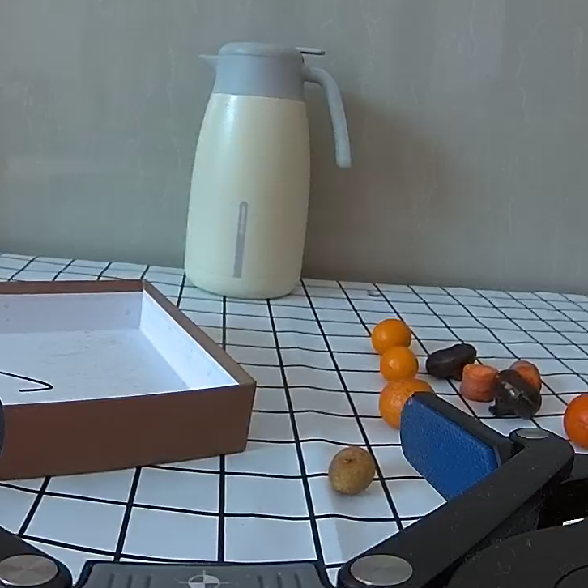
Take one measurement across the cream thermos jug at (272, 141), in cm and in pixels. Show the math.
Real size ≈ 27.0 cm
Endpoints: (258, 297), (282, 47)
Apparent size = sqrt((282 - 258)^2 + (297 - 47)^2) = 251 px
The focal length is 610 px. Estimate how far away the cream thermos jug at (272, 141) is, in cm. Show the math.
Distance from the camera = focal length * real size / apparent size = 610 * 27.0 / 251 = 65.6 cm
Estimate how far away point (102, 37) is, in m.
0.739
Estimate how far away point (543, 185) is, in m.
0.747
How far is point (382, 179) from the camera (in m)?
0.757
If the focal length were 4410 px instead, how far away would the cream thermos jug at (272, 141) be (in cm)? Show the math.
Distance from the camera = focal length * real size / apparent size = 4410 * 27.0 / 251 = 474.4 cm
